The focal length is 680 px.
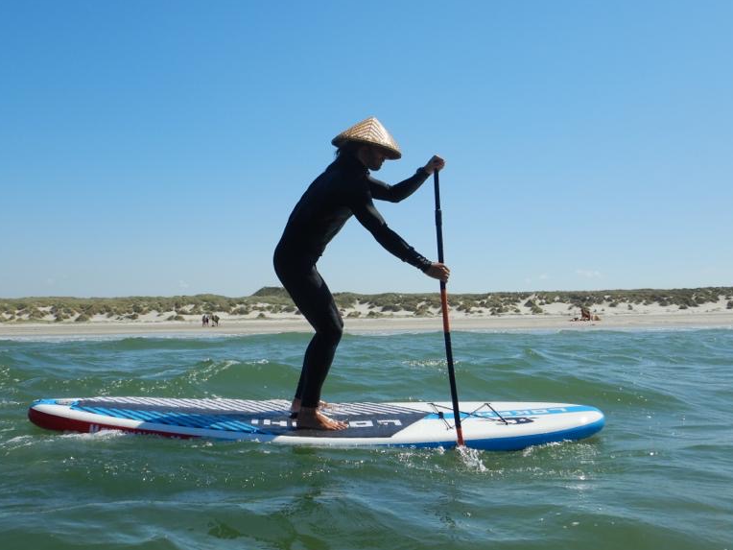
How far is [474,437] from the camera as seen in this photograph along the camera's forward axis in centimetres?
559

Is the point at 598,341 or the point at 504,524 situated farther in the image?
the point at 598,341

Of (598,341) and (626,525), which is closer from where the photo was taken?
(626,525)

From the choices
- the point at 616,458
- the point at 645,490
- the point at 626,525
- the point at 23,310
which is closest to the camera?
the point at 626,525

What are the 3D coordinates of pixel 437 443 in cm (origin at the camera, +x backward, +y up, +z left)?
(-552, -137, -58)

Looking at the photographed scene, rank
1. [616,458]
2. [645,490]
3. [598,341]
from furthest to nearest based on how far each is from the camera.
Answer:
[598,341]
[616,458]
[645,490]

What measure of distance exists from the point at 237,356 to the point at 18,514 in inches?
421

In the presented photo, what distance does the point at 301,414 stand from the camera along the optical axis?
226 inches

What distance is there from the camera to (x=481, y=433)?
18.5 feet

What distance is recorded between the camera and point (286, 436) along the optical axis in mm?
5480

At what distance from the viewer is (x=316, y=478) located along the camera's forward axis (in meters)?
4.48

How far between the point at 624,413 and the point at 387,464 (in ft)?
12.5

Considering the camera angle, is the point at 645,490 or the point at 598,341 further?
the point at 598,341

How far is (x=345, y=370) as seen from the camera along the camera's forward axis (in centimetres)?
1110

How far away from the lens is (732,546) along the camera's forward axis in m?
3.34

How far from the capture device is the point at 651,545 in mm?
3318

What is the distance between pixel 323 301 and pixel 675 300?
40.7 metres

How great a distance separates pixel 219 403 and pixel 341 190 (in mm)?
2596

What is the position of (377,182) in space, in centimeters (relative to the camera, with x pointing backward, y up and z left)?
(-532, 71, -8)

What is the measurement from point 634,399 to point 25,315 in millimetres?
34017

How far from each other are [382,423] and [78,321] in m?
29.8

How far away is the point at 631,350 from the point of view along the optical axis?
16.0 meters

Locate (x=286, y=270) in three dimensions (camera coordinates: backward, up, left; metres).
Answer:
(-5.44, 0.03, 0.64)
